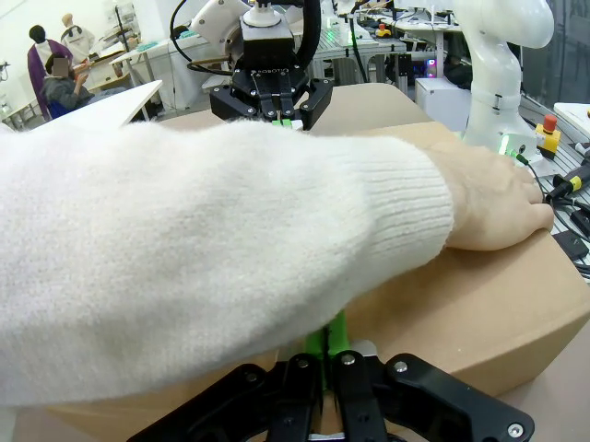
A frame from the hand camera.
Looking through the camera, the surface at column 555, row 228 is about 490 millimetres away.
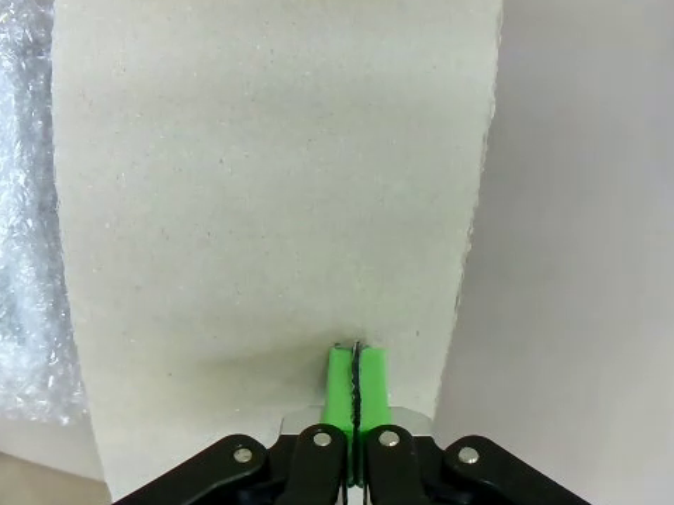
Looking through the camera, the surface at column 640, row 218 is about 223 millimetres away.
